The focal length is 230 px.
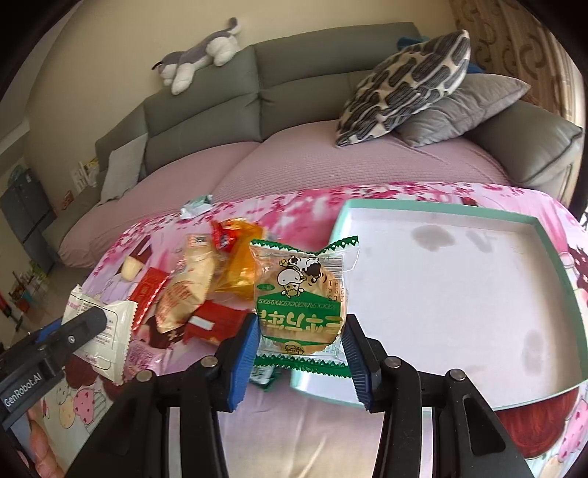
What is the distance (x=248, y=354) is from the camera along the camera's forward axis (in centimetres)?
9.1

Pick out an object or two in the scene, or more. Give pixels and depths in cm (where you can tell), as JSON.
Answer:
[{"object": "green-edged biscuit packet", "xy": [300, 294], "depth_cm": 11.2}, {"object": "green wrapper", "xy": [263, 377], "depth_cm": 15.8}, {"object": "white packet", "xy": [107, 331]}, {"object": "teal-rimmed white tray", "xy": [490, 294], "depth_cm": 16.7}]

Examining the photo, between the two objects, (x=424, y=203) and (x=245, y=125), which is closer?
(x=424, y=203)

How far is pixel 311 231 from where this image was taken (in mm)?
301

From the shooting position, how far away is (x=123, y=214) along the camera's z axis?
2.195 feet

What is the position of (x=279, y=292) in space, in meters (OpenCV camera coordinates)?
(-0.009, 0.017, 0.115)

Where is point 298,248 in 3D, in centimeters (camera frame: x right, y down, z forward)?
(0.0, -1.5, 28.4)

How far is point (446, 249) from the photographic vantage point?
0.222 meters

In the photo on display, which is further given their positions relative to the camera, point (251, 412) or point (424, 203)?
point (424, 203)

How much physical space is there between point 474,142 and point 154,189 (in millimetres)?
1058

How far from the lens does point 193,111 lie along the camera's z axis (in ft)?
2.882

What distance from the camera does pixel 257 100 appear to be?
2.709ft

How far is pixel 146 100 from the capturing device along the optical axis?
91.6 cm

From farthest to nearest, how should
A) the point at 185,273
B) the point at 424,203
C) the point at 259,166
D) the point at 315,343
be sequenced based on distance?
1. the point at 259,166
2. the point at 424,203
3. the point at 185,273
4. the point at 315,343

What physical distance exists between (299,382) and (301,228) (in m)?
0.211

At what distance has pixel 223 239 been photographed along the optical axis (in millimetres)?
265

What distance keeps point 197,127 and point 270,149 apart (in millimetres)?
580

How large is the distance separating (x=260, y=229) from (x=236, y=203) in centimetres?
18.8
